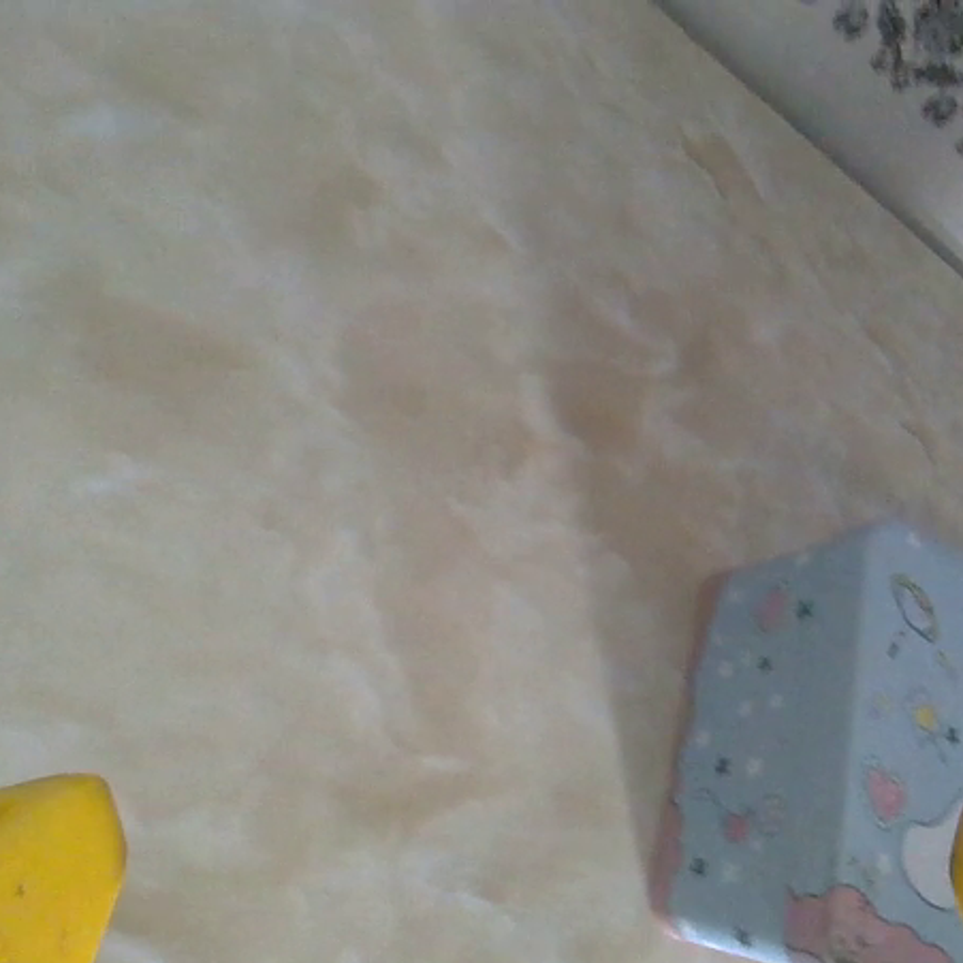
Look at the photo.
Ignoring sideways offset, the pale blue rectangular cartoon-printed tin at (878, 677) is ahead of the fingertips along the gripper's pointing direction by 0.12 meters.
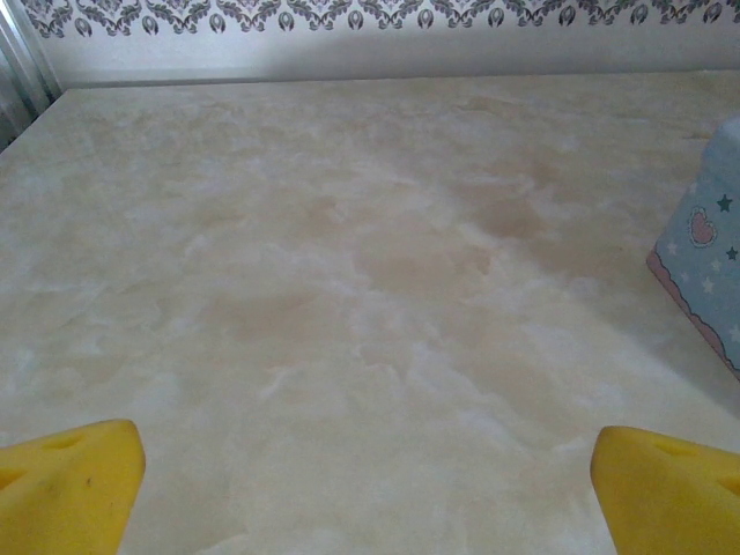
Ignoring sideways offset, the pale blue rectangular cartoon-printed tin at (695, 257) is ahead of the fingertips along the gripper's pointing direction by 0.12 meters.
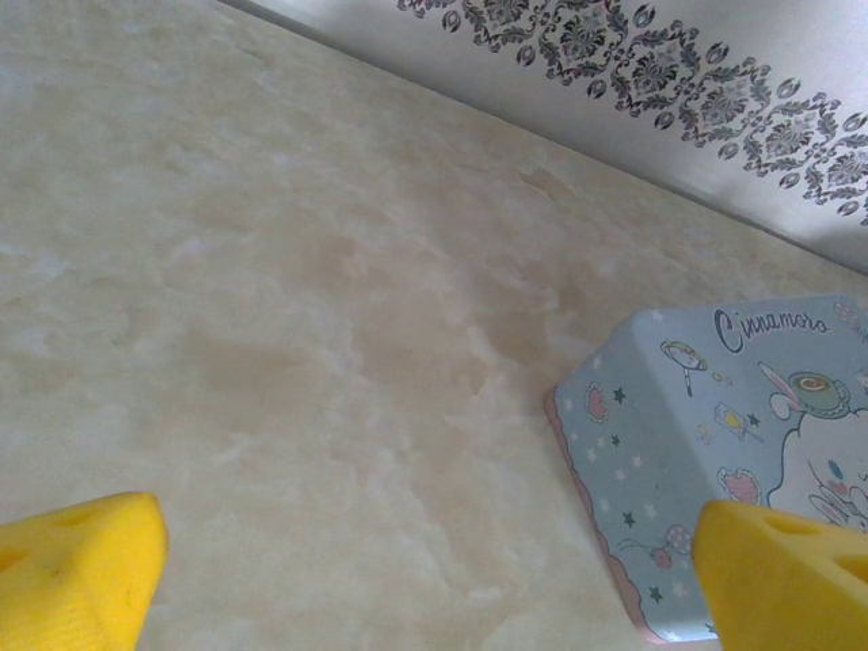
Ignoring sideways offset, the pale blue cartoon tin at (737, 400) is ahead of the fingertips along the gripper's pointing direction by 0.12 meters.
